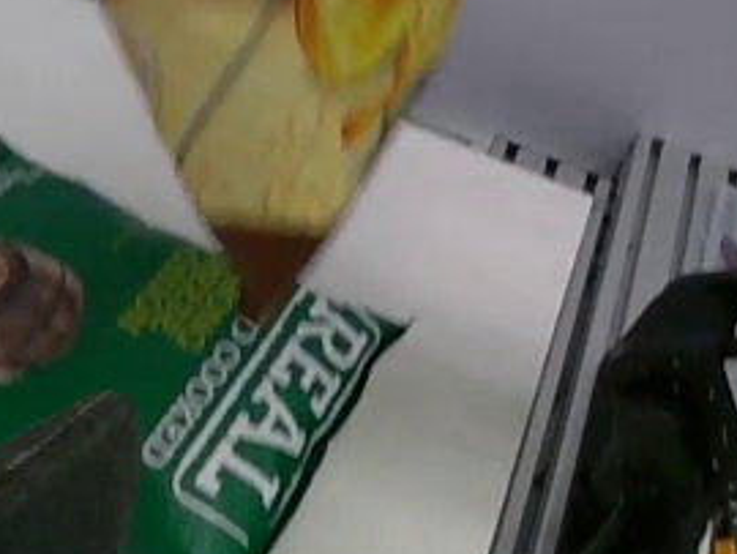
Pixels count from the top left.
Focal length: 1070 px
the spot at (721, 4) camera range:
66.8 centimeters
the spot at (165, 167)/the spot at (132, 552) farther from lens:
the spot at (165, 167)
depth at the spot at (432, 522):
52.0 centimeters
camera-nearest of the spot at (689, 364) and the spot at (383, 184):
the spot at (689, 364)
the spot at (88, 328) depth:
47.8 centimeters
